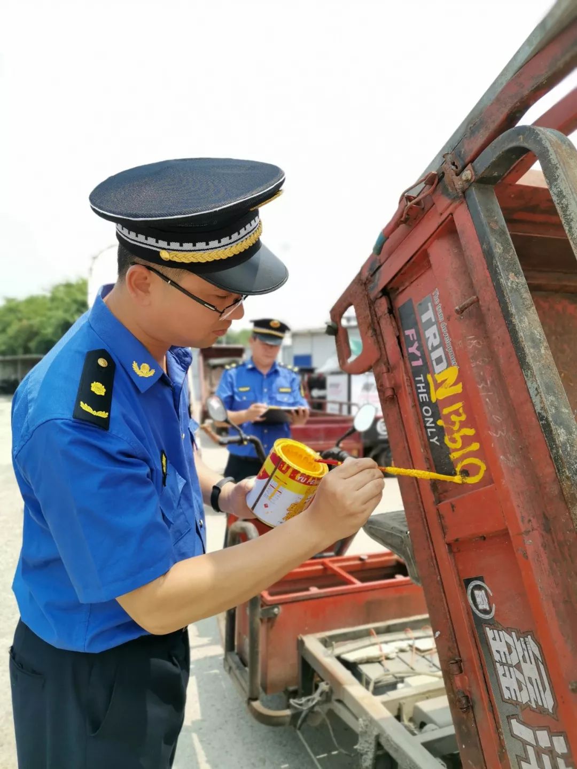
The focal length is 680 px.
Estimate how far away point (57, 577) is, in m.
0.84
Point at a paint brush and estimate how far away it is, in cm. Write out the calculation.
Pixel: (408, 472)
Edge pixels: (315, 460), (466, 481)
Size in pixels = √((466 − 315)² + (481 − 460)²) = 152 px
True size ≈ 20.5 cm
Depth = focal length × true size ÷ size in pixels = 680 × 20.5 ÷ 152 = 91.7 cm
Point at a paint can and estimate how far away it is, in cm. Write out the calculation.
Pixel: (286, 482)
Edge pixels: (262, 521), (307, 446)
Size in pixels = √((307 − 262)² + (521 − 446)²) = 87 px
True size ≈ 12.4 cm
Depth = focal length × true size ÷ size in pixels = 680 × 12.4 ÷ 87 = 96.9 cm
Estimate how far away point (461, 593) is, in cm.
92.9
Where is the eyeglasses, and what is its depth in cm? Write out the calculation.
Pixel: (196, 298)
Edge pixels: (131, 264), (233, 311)
Size in pixels = √((233 − 131)² + (311 − 264)²) = 112 px
True size ≈ 14.8 cm
Depth = focal length × true size ÷ size in pixels = 680 × 14.8 ÷ 112 = 89.9 cm
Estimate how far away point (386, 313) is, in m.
1.08
